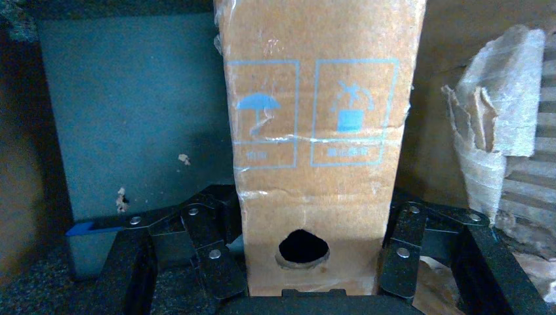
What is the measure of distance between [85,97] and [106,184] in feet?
0.22

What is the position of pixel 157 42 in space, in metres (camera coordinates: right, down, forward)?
(-0.090, -0.087, 0.209)

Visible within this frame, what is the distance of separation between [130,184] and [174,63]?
103 mm

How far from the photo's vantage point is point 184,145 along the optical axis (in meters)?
0.23

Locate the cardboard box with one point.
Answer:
(318,163)

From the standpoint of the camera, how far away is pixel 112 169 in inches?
8.84

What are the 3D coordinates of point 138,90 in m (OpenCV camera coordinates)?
(-0.107, -0.053, 0.215)

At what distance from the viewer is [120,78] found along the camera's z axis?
0.21 m

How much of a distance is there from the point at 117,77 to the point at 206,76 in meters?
0.06

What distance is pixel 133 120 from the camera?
21.9 cm

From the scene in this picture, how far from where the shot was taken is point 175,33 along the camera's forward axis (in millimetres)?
210

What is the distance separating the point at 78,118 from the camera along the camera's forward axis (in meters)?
0.21

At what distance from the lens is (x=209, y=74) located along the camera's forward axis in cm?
22.2

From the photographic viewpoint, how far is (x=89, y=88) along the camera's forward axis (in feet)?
0.68

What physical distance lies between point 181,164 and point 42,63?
117 millimetres
